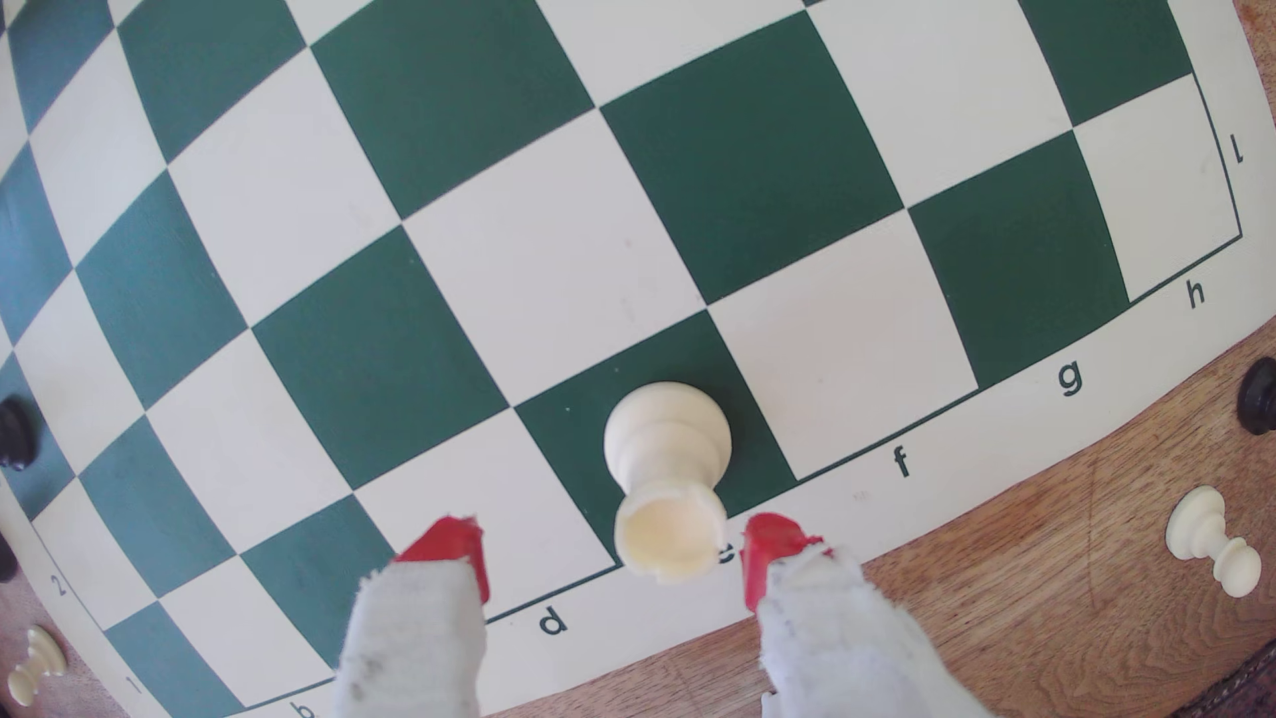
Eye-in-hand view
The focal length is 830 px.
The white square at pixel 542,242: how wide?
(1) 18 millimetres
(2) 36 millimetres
(2) 36 millimetres
